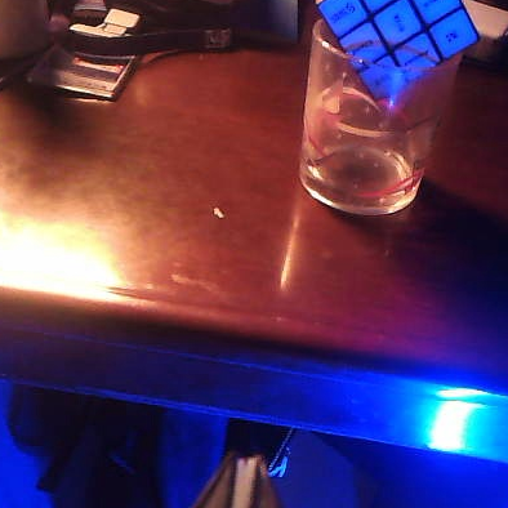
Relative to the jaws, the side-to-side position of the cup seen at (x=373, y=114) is 4.3 centimetres to the right.
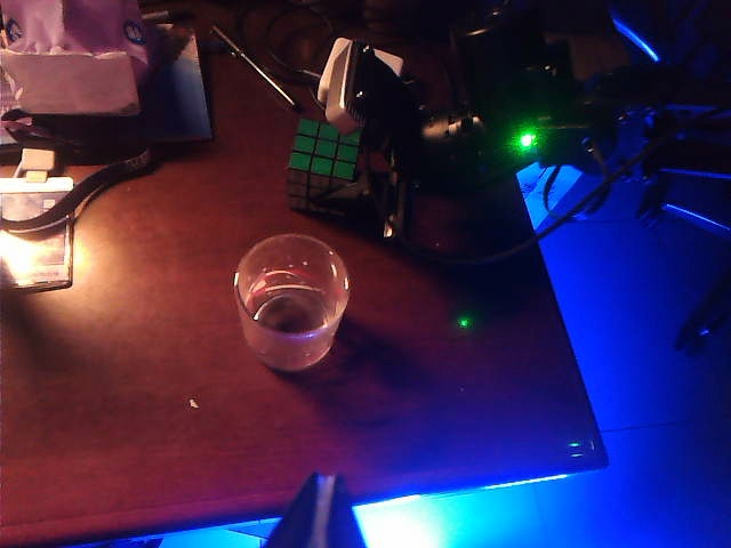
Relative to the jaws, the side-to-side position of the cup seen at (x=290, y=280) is 6.4 centimetres to the left.
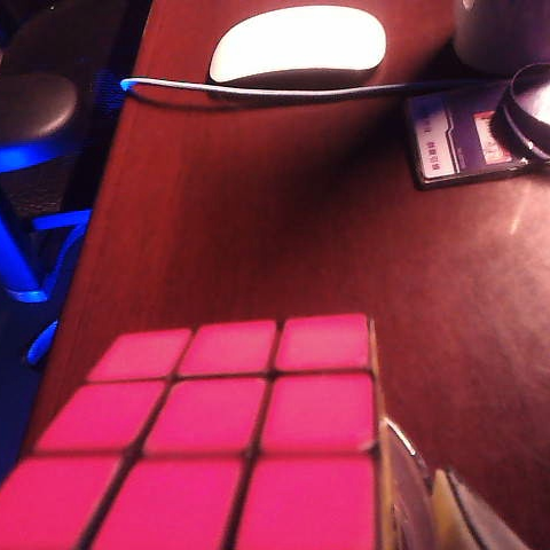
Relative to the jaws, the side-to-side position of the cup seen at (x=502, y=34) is 11.3 centimetres to the right.
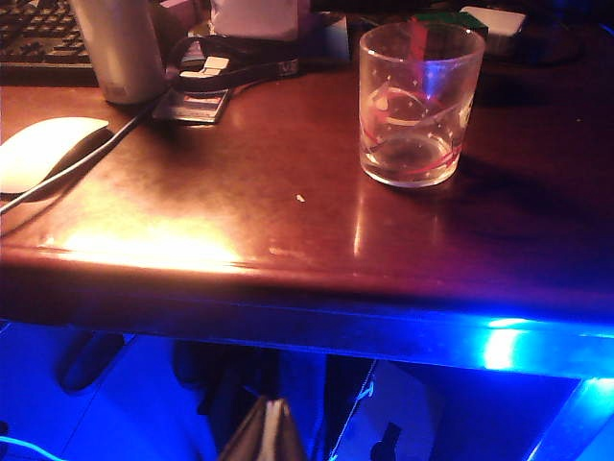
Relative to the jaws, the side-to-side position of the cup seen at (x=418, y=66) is 6.8 centimetres to the right.
